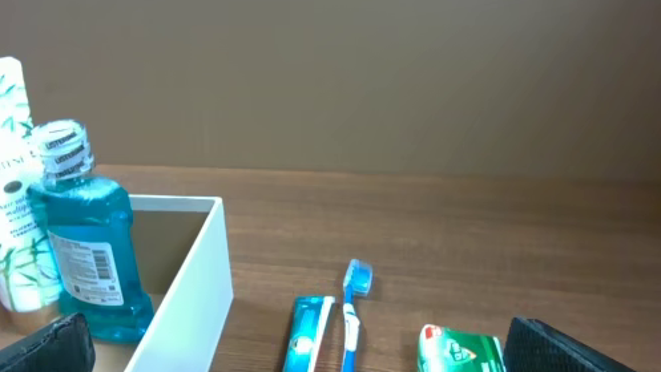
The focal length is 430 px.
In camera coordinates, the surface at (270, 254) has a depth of 44.9 centimetres.
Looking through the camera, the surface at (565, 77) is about 55.4 centimetres away.
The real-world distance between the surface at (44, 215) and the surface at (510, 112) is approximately 53.8 centimetres.
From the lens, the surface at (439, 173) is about 63.1 centimetres away.
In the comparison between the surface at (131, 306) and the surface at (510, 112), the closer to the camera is the surface at (131, 306).
